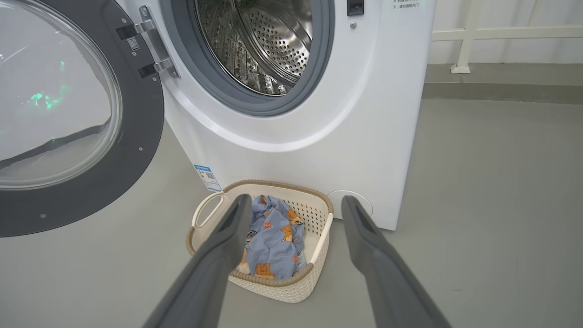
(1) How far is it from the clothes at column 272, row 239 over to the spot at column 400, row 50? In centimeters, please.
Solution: Roughly 39.1 cm.
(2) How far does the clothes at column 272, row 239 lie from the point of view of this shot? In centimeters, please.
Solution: Roughly 47.3 cm.
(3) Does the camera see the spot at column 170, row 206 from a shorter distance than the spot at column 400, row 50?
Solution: No.
